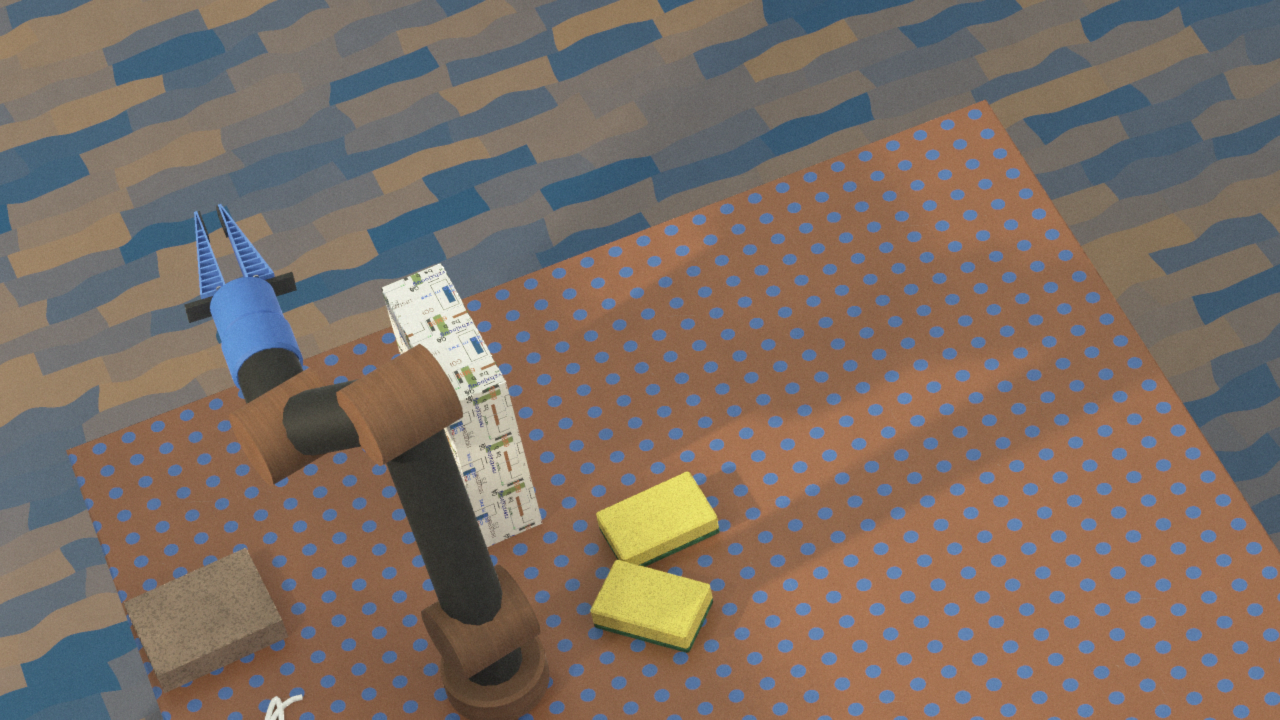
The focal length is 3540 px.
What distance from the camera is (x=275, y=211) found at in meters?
4.61

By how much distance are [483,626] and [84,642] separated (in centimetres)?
126.0

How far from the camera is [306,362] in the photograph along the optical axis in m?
3.45

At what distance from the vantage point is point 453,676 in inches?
124.00

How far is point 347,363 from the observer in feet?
11.29

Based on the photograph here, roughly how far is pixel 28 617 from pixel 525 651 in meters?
1.26

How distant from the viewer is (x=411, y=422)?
289.8 centimetres

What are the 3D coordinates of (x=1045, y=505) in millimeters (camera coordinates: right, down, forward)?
(370, 133, 3225)

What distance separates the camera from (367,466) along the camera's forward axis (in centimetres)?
335.9

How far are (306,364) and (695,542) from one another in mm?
457

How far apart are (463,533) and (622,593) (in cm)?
23.8

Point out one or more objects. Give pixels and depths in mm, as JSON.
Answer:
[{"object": "box", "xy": [481, 397], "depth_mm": 3126}]

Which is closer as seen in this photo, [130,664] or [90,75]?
[130,664]

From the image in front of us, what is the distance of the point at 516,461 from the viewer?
320.8cm

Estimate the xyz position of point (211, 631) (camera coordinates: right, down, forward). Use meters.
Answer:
(-0.391, 0.248, 3.224)

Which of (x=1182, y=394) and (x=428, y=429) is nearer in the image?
(x=428, y=429)

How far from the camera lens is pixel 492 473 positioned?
126.23 inches

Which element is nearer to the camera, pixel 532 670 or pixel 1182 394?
pixel 532 670
